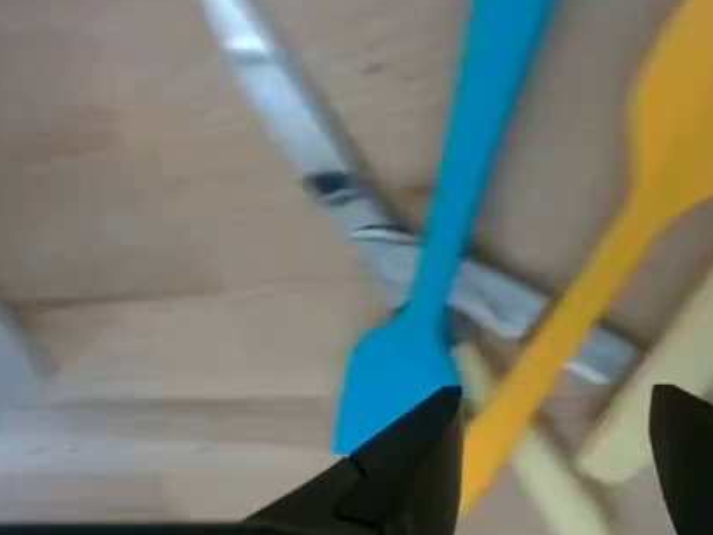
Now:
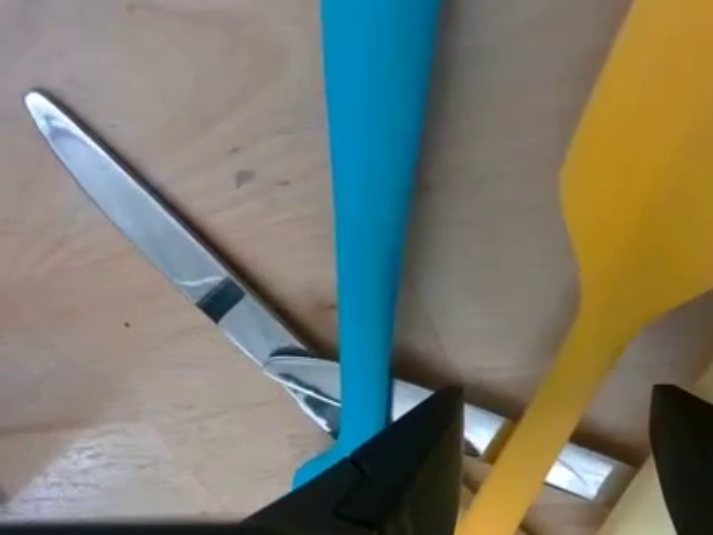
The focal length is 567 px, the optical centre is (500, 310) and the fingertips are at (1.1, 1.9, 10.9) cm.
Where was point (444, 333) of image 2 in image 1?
[506, 215]
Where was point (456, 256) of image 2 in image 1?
[533, 148]
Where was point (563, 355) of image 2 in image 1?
[601, 249]
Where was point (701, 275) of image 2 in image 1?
out of view
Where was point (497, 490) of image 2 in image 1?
[521, 378]
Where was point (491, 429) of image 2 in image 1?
[532, 307]
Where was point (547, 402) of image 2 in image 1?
[579, 299]
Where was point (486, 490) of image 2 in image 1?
[513, 376]
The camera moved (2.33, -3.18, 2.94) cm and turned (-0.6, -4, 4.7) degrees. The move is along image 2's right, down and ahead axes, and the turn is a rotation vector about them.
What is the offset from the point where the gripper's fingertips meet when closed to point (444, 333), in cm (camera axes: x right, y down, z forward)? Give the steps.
Match in image 1: (506, 215)
Lens distortion: small
Without the rotation = (506, 215) rotated by (0.6, 4, -4.7) degrees = (538, 207)
Disparity in y = 207 - 333 = -126 px
Pixels from centre = 207 - 310 = -103 px
Depth = (focal length · move down - pixels from centre · move ahead) / disparity = (567 · (-3.18) - (-103) · 2.94) / (-126) = (-1803.06 - (-302.82)) / (-126) = -1500.24 / (-126) = 11.9 cm
Right of the camera = (x - centre x) · depth / focal length = (444 - 500) · 11.9 / 567 = -1.2 cm
Down from the camera = (y - centre y) · depth / focal length = (333 - 310) · 11.9 / 567 = 0.5 cm
From the fingertips = (right, down, depth) - fingertips = (-1.2, 0.5, 11.9) - (1.1, 1.9, 10.9) = (-2.3, -1.4, 1.0) cm
If I closed now, would that point be between the fingertips? maybe
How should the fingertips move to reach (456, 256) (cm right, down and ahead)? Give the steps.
Match in image 1: (533, 148)
Lens distortion: small
Without the rotation = (533, 148) rotated by (0.6, 4, -4.7) degrees = (559, 137)
Disparity in y = 137 - 256 = -119 px
Pixels from centre = 137 - 310 = -173 px
Depth = (focal length · move down - pixels from centre · move ahead) / disparity = (567 · (-3.18) - (-173) · 2.94) / (-119) = (-1803.06 - (-508.62)) / (-119) = -1294.44 / (-119) = 10.9 cm
Right of the camera = (x - centre x) · depth / focal length = (456 - 500) · 10.9 / 567 = -0.8 cm
Down from the camera = (y - centre y) · depth / focal length = (256 - 310) · 10.9 / 567 = -1.0 cm
From the fingertips = (right, down, depth) - fingertips = (-0.8, -1.0, 10.9) - (1.1, 1.9, 10.9) = (-1.9, -2.9, 0.0) cm
If I closed now, would that point be between the fingertips? no
